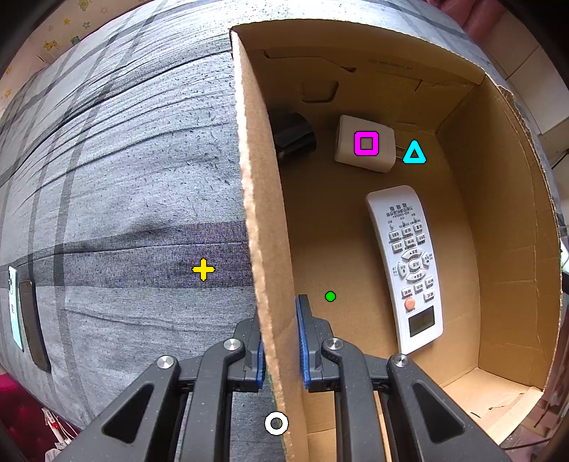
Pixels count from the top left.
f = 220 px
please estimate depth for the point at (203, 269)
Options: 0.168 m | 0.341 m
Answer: 0.168 m
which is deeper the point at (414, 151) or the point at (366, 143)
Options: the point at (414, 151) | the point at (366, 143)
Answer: the point at (414, 151)
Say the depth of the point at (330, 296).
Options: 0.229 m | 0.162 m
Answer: 0.162 m
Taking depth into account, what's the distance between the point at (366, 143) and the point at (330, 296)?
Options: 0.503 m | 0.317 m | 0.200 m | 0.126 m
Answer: 0.126 m
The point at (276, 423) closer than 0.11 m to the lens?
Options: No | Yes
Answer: No
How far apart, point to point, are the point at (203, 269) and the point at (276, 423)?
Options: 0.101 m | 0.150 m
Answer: 0.150 m
